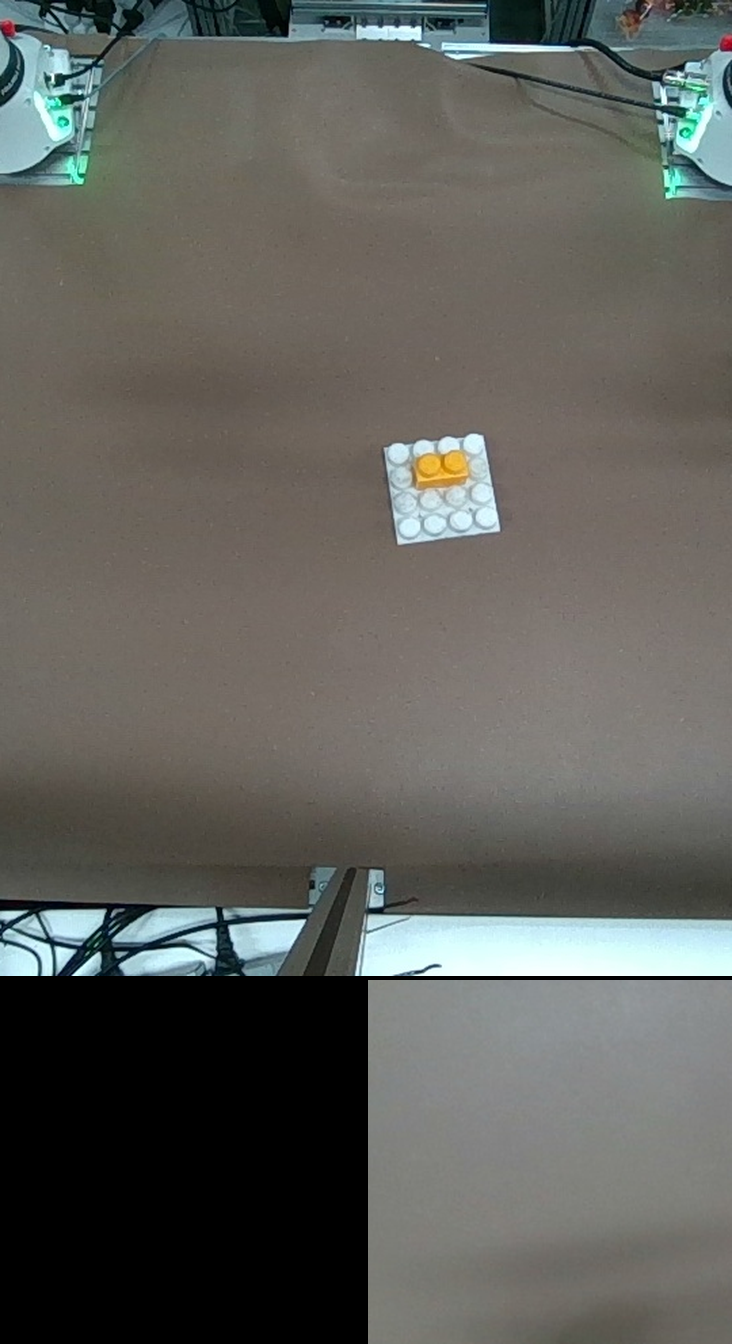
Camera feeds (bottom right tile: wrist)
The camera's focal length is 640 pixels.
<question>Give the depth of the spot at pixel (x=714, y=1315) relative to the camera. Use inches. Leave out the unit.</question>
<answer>22</answer>
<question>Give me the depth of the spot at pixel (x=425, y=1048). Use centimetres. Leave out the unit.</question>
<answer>57</answer>
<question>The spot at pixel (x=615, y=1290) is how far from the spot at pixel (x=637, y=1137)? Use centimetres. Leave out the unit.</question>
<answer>14</answer>
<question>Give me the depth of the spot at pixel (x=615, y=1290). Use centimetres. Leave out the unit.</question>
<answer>57</answer>
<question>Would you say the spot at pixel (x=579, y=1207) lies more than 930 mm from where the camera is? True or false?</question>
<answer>false</answer>
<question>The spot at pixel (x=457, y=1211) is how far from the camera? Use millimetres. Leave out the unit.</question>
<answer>583</answer>
